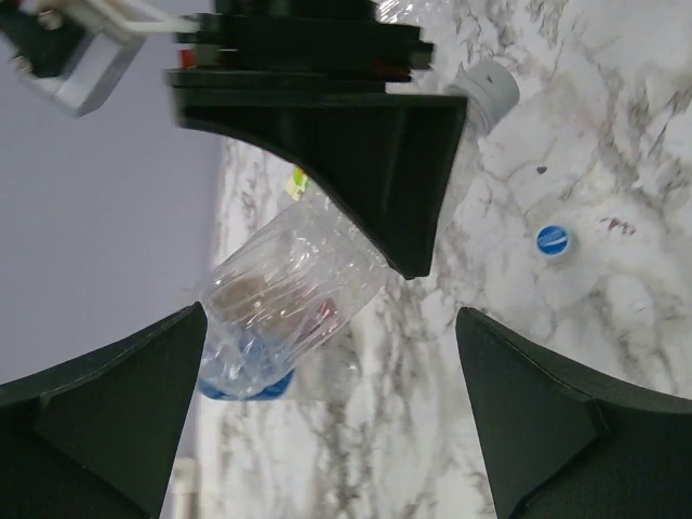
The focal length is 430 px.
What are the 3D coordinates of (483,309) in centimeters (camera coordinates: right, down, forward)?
(12.3, 4.1, 38.7)

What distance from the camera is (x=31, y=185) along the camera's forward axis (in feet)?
1.937

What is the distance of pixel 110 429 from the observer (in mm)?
91

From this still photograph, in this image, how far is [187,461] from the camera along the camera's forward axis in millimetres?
650

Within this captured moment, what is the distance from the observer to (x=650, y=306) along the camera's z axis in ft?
0.984

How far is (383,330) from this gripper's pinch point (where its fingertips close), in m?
0.320

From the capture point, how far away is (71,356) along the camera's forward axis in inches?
22.91

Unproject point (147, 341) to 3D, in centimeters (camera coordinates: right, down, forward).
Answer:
(-5.3, 2.0, 10.9)

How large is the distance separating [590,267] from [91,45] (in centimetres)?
34.6

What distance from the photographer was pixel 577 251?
341 mm

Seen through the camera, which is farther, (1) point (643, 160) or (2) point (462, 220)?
(2) point (462, 220)

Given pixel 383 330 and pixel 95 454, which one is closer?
pixel 95 454

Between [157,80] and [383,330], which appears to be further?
[157,80]

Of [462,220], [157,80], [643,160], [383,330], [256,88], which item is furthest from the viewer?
[157,80]

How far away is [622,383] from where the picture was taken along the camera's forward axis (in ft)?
0.281

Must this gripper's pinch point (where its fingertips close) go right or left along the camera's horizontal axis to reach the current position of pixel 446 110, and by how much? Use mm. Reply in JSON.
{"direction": "right", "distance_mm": 42}

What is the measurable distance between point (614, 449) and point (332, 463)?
17.97 inches

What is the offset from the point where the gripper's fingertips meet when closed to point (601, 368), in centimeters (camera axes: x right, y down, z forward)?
(19.5, 5.8, 16.4)

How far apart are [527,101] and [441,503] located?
1.245 feet

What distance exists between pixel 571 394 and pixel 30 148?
74.5cm

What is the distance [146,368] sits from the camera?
0.106 meters

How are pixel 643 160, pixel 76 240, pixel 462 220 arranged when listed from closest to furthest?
1. pixel 643 160
2. pixel 462 220
3. pixel 76 240

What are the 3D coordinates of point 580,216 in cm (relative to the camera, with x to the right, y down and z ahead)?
(18.9, -3.9, 34.6)

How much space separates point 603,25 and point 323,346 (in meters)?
0.428

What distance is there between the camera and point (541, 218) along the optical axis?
0.368 meters

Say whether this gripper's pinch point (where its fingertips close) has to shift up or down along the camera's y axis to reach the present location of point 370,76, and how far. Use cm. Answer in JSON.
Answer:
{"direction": "up", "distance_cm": 8.9}

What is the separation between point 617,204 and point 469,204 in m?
0.130
